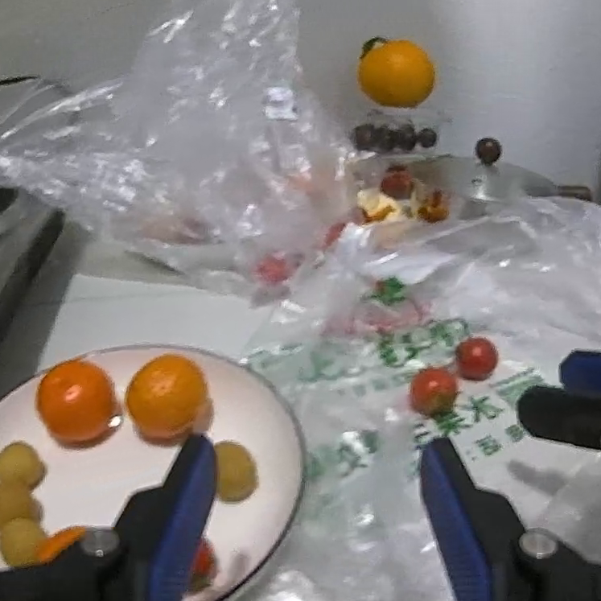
<question>Would the orange seen at [166, 396] make it through a 3.4 in-wide passage?</question>
<answer>Yes.</answer>
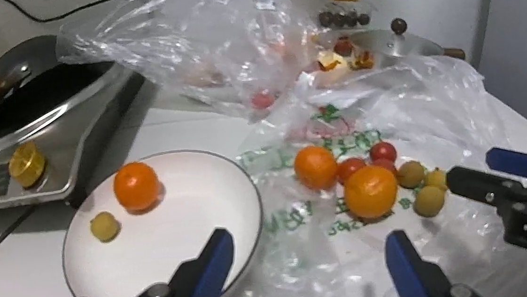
<question>Would the big orange seen at [372, 186] make it through a 2.5 in-wide passage?</question>
<answer>Yes.</answer>
